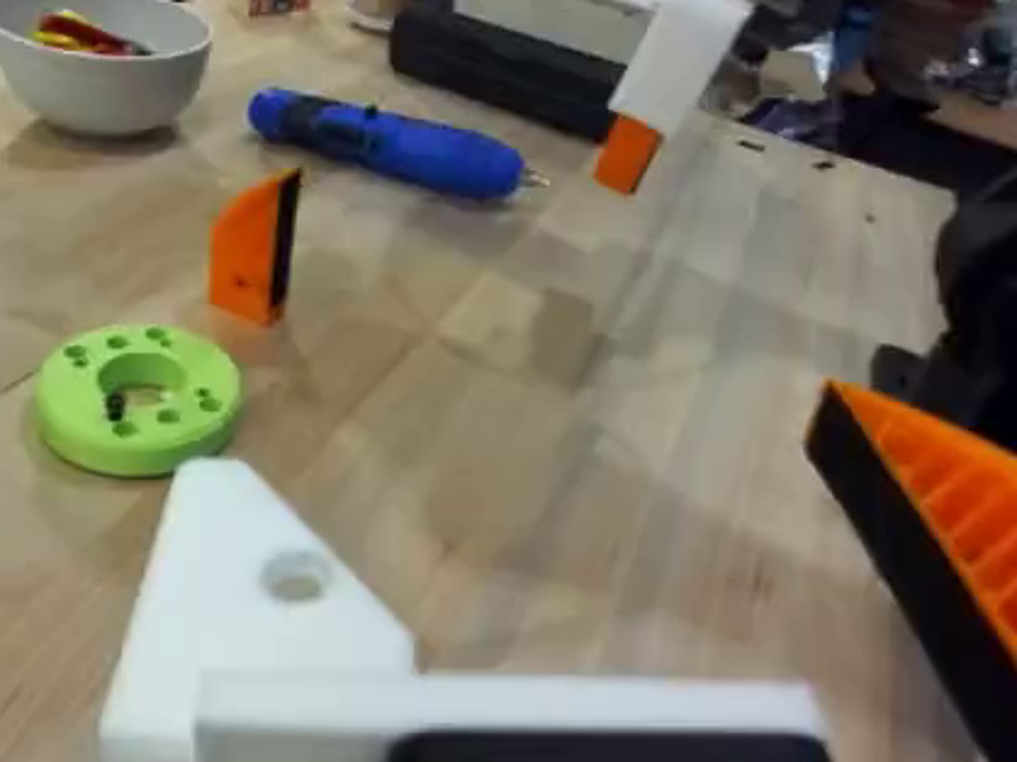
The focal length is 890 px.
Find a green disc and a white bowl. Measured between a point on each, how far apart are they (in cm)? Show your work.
Green disc: pixel (147, 363), depth ≈ 41.2 cm
White bowl: pixel (98, 93), depth ≈ 57.2 cm
Offset in the image plane ≈ 19.1 cm
Depth offset = 57.2 - 41.2 = 16.0 cm
Distance = √(offset in the image plane² + depth offset²) = √(19.1² + 16.0²) = 24.9 cm
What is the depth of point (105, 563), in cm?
33.8
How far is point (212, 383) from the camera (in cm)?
40.1
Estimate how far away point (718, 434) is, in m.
0.475
